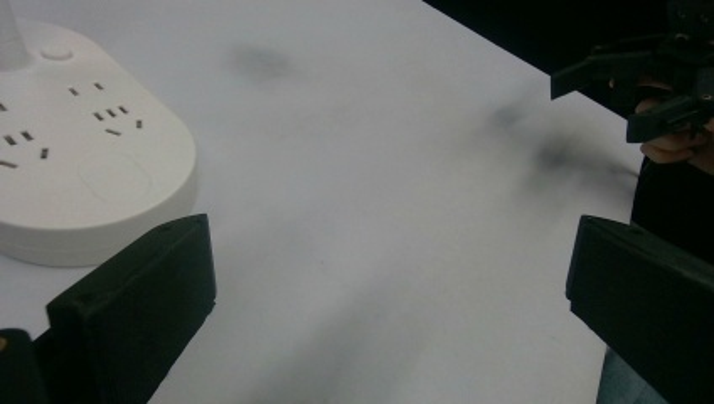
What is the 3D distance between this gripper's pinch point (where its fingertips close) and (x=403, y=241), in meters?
0.136

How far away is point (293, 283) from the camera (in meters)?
0.202

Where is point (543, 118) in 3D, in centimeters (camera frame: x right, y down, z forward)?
(22.4, -10.1, 43.9)

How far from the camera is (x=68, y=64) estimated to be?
0.208 meters

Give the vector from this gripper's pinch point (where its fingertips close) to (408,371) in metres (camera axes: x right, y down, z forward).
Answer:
(0.017, 0.080, 0.075)

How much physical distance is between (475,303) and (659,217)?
28.8 centimetres

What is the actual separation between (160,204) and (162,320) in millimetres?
116

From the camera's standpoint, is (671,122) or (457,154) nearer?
(671,122)

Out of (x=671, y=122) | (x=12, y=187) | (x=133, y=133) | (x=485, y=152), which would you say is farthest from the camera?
(x=485, y=152)

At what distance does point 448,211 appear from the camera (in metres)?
0.280

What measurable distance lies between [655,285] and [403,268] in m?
0.169

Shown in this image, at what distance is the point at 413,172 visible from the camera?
0.976 feet

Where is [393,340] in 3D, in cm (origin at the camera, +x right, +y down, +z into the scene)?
(1.9, 7.5, 19.8)

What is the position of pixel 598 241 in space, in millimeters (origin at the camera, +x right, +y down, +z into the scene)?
(52, 8, 78)

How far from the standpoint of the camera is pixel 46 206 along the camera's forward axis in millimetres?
151

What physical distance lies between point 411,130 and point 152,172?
0.225m

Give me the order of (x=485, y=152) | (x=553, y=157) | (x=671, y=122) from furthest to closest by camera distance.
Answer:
(x=553, y=157) → (x=485, y=152) → (x=671, y=122)

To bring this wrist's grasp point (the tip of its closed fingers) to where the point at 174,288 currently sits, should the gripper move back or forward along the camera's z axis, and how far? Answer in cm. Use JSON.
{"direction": "back", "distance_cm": 4.2}

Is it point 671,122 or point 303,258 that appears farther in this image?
point 671,122

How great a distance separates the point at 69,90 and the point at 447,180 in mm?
257

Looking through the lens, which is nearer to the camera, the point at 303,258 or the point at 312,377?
the point at 312,377

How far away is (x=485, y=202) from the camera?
301mm

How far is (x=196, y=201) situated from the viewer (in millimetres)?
216

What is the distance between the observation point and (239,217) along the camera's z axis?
219 millimetres

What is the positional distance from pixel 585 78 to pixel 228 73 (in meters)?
0.320

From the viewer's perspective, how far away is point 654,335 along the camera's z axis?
0.068 meters

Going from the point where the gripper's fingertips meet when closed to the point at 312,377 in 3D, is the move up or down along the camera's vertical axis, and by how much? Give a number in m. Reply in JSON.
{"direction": "down", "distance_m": 0.076}
